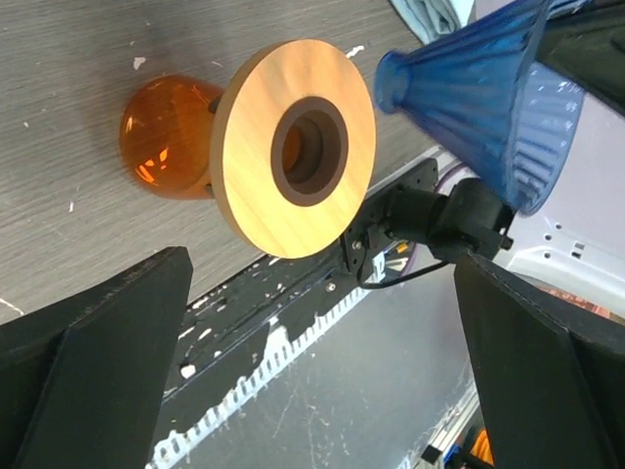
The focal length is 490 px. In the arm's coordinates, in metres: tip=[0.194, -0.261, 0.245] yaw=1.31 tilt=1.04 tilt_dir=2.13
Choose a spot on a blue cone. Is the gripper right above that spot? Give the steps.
Blue cone: at (493, 105)
Going straight down, the gripper lands at: (41, 187)
Error right in the image ~ 0.070 m
Error up in the image ~ 0.048 m
Image right, in the arm's axes = (cos(yaw), sin(yaw)) = (cos(1.31), sin(1.31)) = (0.258, 0.966)
Image up, in the arm's axes = (-sin(yaw), cos(yaw)) = (-0.966, 0.258)
Move = error right * image right + error up * image up = 0.070 * (0.258, 0.966) + 0.048 * (-0.966, 0.258) = (-0.028, 0.080) m
Target = tip + move = (0.194, -0.261) + (-0.028, 0.080) = (0.166, -0.181) m
Length of the move = sqrt((-0.028)**2 + 0.080**2) = 0.085 m
Lined up (within 0.02 m)? 0.085 >= 0.02, so no
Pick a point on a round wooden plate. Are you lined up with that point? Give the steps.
Round wooden plate: at (296, 96)
Going straight down, the gripper lands at: (41, 187)
Error right in the image ~ 0.076 m
Error up in the image ~ 0.052 m
Image right, in the arm's axes = (cos(yaw), sin(yaw)) = (cos(1.31), sin(1.31)) = (0.258, 0.966)
Image up, in the arm's axes = (-sin(yaw), cos(yaw)) = (-0.966, 0.258)
Move = error right * image right + error up * image up = 0.076 * (0.258, 0.966) + 0.052 * (-0.966, 0.258) = (-0.031, 0.087) m
Target = tip + move = (0.194, -0.261) + (-0.031, 0.087) = (0.163, -0.174) m
Length of the move = sqrt((-0.031)**2 + 0.087**2) = 0.092 m
Lined up (within 0.02 m)? 0.092 >= 0.02, so no
